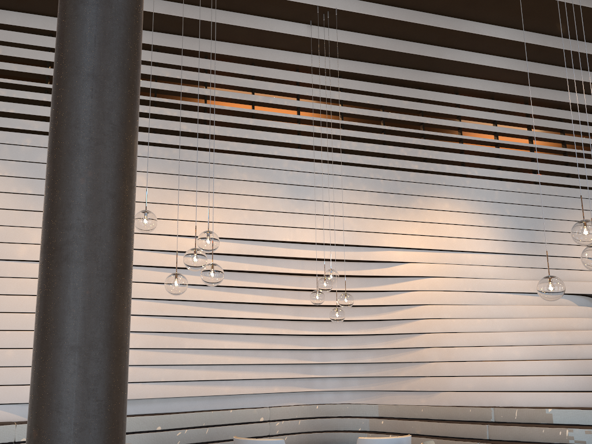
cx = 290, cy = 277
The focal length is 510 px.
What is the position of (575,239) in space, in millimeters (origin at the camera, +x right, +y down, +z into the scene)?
(1845, -246, 3295)

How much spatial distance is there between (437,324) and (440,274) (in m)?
0.64

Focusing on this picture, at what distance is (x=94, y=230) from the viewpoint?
2.07m

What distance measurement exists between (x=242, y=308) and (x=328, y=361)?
4.66ft

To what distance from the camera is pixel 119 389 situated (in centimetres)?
207

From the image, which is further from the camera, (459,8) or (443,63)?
(443,63)

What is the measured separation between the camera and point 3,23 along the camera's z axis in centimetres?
571

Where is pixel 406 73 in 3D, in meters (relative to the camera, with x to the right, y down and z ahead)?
(1.58, -2.78, 6.94)

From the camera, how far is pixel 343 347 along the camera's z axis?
6629 millimetres

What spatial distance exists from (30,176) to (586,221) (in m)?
5.20

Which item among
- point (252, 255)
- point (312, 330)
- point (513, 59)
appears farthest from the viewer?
point (513, 59)

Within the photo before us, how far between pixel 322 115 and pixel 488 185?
332 centimetres

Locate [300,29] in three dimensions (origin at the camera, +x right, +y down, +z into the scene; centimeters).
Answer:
(13, -305, 627)

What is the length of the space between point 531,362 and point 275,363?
307 centimetres

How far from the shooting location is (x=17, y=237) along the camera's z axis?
529cm

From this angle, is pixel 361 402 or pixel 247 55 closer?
pixel 247 55

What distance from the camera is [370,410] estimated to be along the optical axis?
6715 millimetres

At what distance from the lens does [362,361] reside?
262 inches

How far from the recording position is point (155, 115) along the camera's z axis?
5.99 metres

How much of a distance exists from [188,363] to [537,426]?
390cm

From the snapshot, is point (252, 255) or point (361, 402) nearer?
point (252, 255)

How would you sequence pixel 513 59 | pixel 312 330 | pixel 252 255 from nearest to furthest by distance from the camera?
pixel 252 255, pixel 312 330, pixel 513 59

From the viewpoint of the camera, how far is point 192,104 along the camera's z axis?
610 cm
